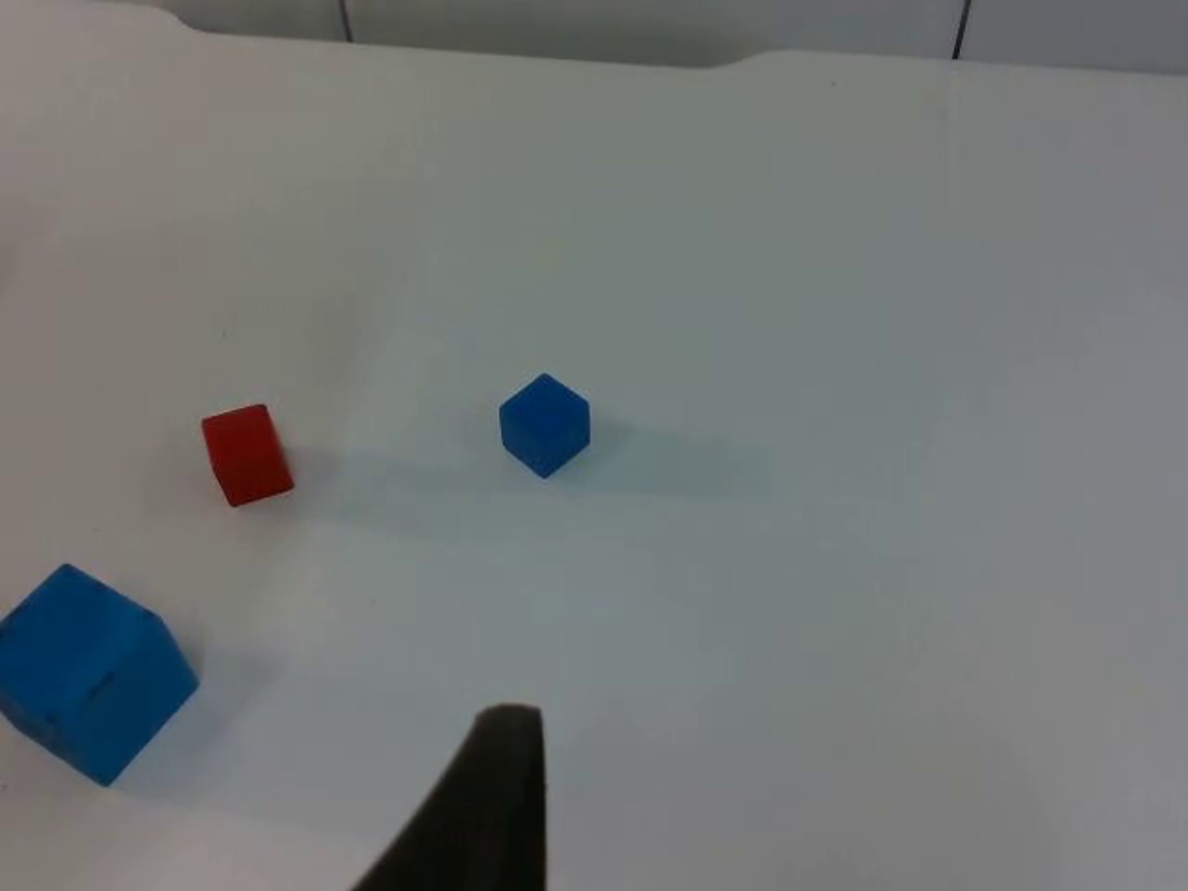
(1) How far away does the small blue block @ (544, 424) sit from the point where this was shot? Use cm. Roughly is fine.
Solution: 49 centimeters
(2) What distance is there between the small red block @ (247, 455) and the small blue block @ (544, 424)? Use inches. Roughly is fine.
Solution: 5 inches
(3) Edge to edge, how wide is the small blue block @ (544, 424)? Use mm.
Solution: 41 millimeters
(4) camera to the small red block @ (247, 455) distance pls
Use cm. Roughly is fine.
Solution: 48 centimeters
